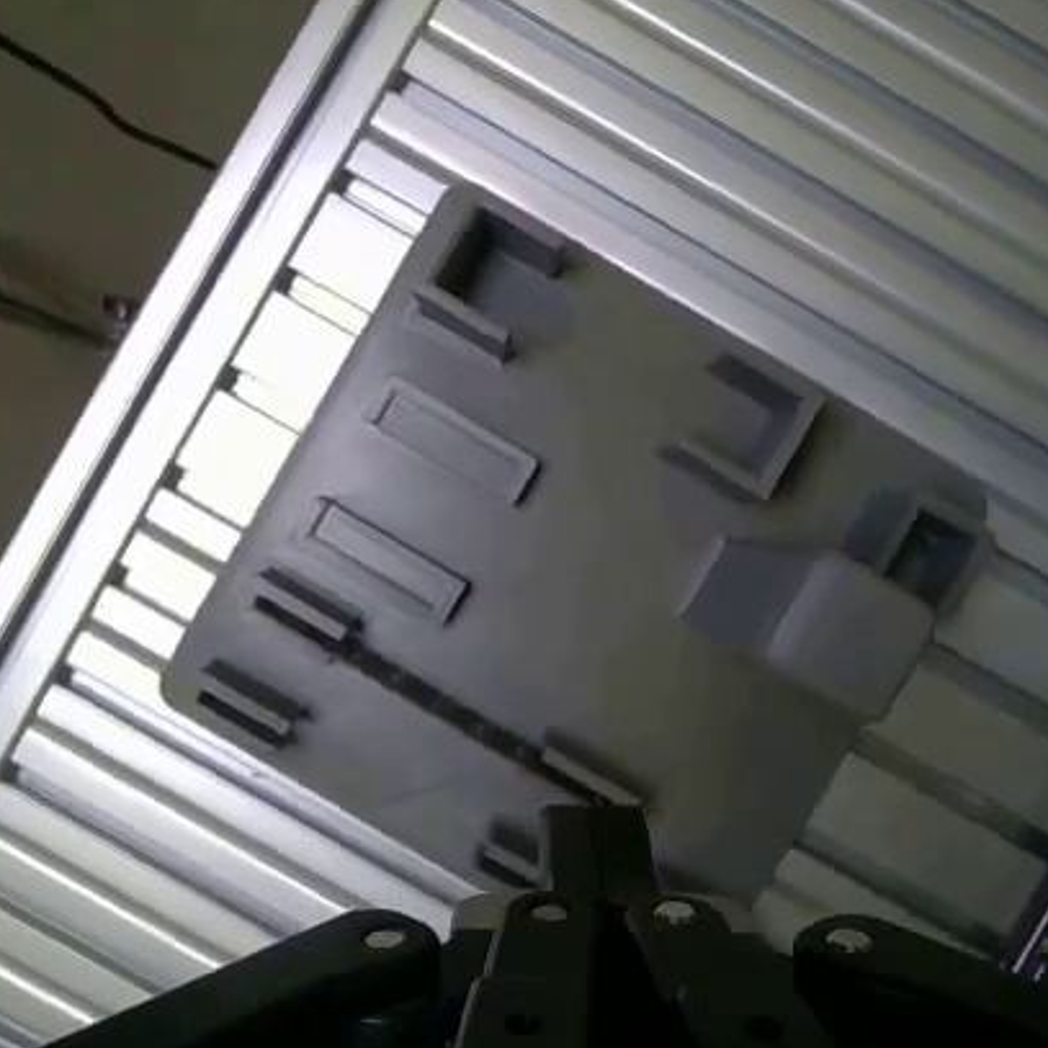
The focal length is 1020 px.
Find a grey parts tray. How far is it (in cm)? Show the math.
Location: (570, 552)
Edges: (308, 435), (847, 753)
Size in the image = √((847 − 308)² + (753 − 435)²) = 626 px
True size ≈ 21.5 cm
Distance = focal length × true size / size in the image = 1020 × 21.5 / 626 = 35.0 cm
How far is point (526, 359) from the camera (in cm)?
34.5
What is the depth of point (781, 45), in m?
0.350
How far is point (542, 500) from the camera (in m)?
0.346
